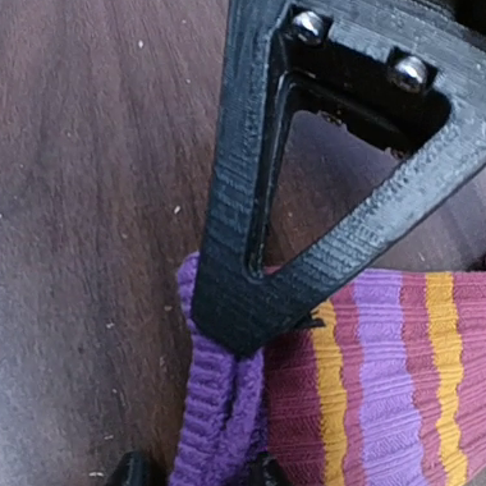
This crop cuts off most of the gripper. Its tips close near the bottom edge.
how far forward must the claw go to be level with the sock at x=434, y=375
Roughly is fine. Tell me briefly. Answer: Close to 3 cm.
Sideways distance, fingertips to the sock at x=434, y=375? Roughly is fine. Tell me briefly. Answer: Looks like 8 cm to the right.
